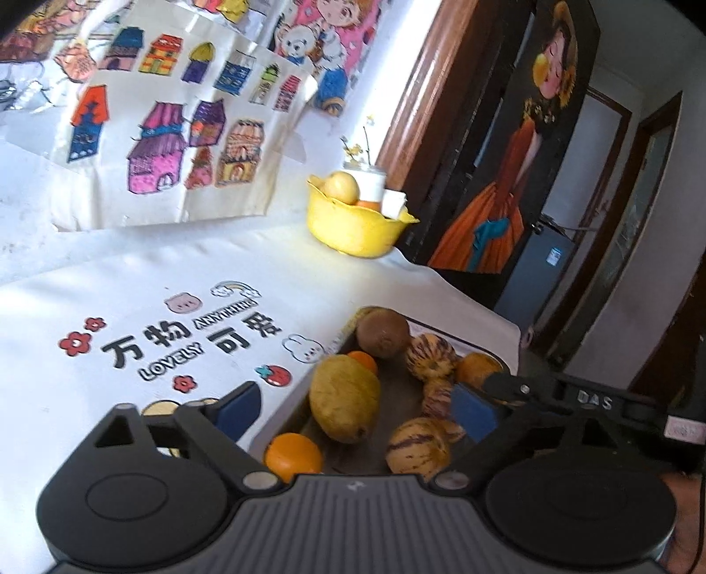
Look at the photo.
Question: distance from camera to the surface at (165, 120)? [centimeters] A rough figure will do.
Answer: 28 centimeters

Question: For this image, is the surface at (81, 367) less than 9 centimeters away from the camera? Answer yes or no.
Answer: no

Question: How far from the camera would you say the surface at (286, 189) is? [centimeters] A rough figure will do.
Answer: 56 centimeters

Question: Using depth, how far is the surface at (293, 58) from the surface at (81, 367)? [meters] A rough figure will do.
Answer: 0.48 meters

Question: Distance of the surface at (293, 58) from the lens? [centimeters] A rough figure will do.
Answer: 38 centimeters

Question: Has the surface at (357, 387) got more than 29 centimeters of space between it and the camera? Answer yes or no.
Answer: no

